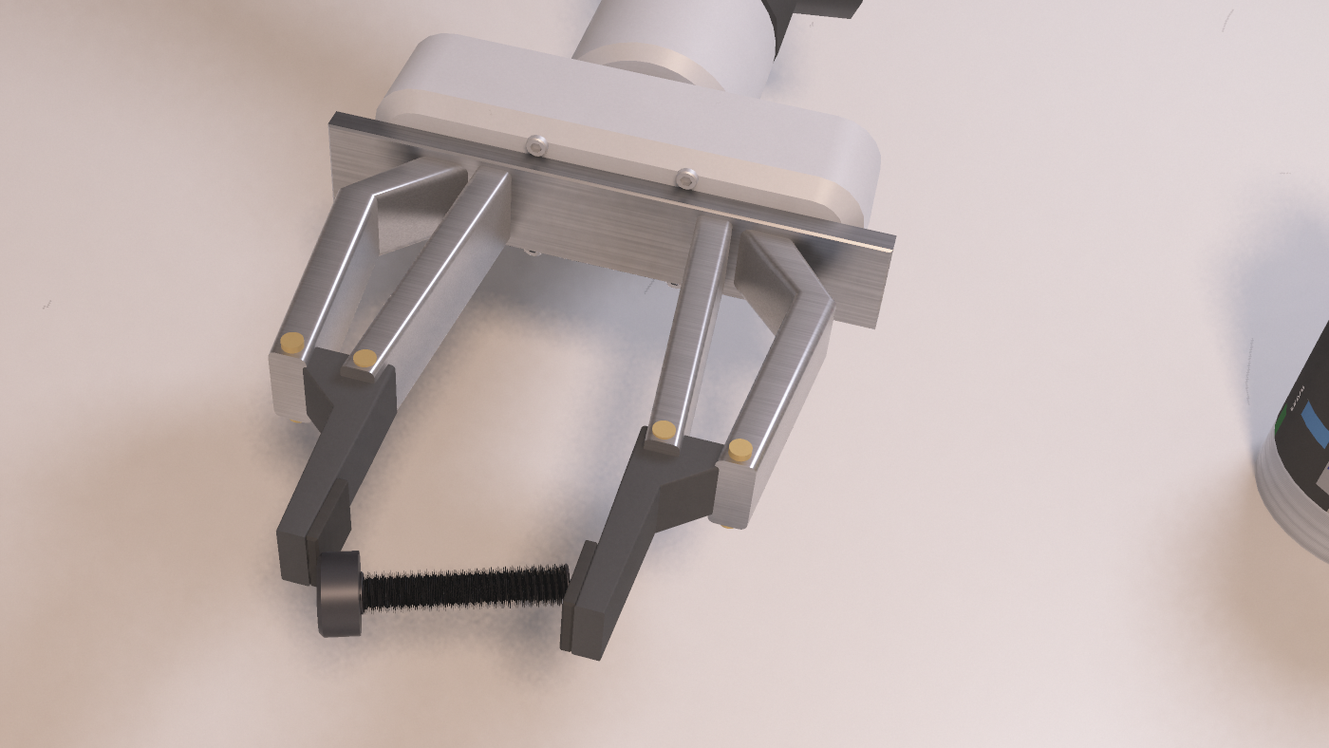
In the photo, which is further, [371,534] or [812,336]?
[371,534]

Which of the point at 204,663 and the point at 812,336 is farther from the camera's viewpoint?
the point at 204,663

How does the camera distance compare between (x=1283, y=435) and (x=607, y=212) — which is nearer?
(x=607, y=212)

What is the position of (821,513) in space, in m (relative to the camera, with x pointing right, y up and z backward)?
(0.041, -0.036, -0.459)

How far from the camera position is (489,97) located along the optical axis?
38.9 centimetres

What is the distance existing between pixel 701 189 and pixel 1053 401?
16.6 centimetres

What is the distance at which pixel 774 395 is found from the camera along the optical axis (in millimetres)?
345

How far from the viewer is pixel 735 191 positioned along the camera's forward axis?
38.2cm

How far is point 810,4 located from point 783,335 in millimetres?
168

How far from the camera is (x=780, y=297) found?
374 mm

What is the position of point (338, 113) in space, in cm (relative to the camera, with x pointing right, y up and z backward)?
(-7.3, 5.8, -39.3)

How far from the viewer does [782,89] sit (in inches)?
23.67

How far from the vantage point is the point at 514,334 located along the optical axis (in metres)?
0.492

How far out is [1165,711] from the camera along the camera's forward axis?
42.7 centimetres

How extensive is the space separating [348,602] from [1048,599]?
20.9 centimetres

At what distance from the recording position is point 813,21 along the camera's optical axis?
0.636 meters

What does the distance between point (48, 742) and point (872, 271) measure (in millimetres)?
204
